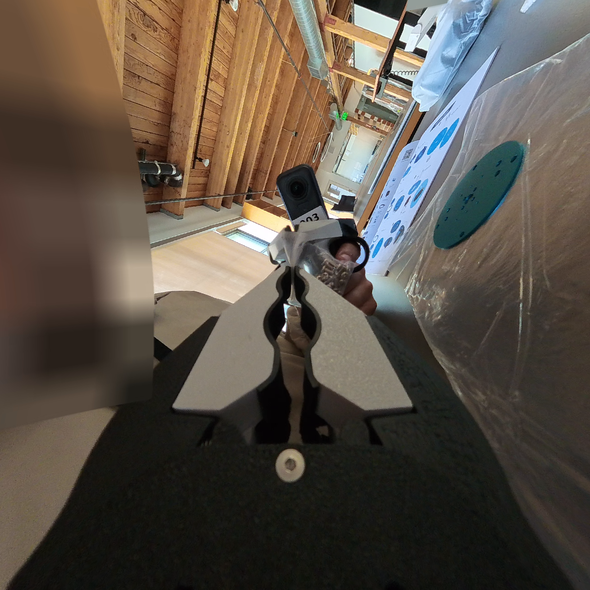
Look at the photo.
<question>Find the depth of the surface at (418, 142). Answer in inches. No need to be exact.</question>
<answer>Around 19 in</answer>
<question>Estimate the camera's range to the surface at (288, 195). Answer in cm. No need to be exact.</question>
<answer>Around 29 cm</answer>
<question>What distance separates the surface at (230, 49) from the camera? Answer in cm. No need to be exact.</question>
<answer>Around 385 cm</answer>
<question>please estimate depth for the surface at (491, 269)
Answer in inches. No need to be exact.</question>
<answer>Around 5 in</answer>
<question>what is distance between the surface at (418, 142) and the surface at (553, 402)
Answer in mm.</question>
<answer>Around 546 mm</answer>
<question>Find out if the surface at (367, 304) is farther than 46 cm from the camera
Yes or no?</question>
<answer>No</answer>
